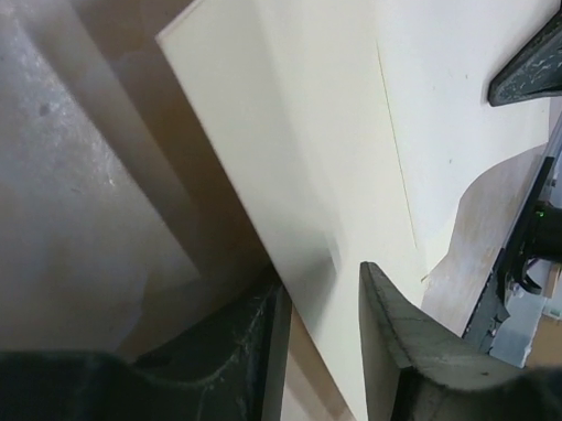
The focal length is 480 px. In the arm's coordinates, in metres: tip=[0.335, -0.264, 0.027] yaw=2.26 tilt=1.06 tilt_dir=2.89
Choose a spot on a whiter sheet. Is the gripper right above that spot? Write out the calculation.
Whiter sheet: at (469, 2)
Going straight down, the gripper lands at: (305, 269)
Gap right in the image ≈ 0.099 m
Gap up in the image ≈ 0.086 m
Image right, in the arm's axes = (cos(yaw), sin(yaw)) = (cos(2.26), sin(2.26)) = (-0.636, 0.772)
Image up, in the arm's axes = (-sin(yaw), cos(yaw)) = (-0.772, -0.636)
Move = gap right · image right + gap up · image up = 0.099 · (-0.636, 0.772) + 0.086 · (-0.772, -0.636) = (-0.129, 0.022) m
Target = tip + move = (0.335, -0.264) + (-0.129, 0.022) = (0.206, -0.242) m
Distance to move = √((-0.129)² + 0.022²) = 0.131 m
Lined up (within 0.02 m)? 0.131 ≥ 0.02, so no
